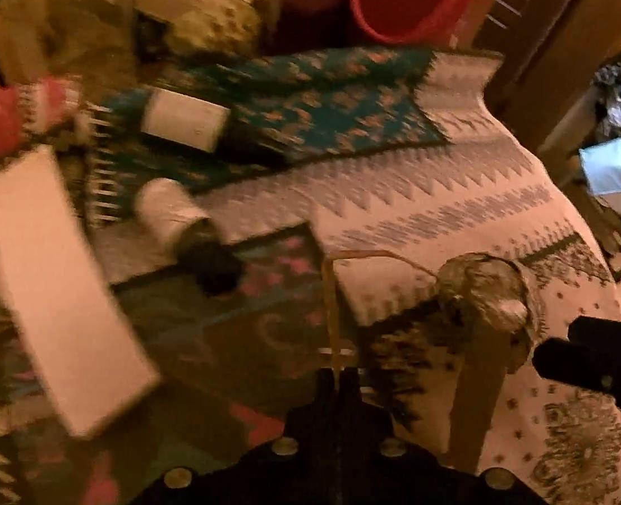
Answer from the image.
how far between the white box @ (x=59, y=290) and the surface at (x=253, y=3)
Report lengths in centimetres. Tell me briefly.
Approximately 26.4 cm.
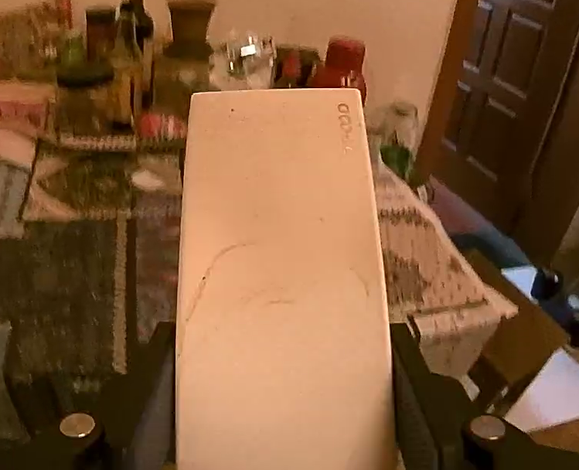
how far between the long white box @ (x=284, y=337) and the surface at (x=335, y=9)
Report lengths in centimetres. Tell me briefly.
Approximately 107.3 cm.
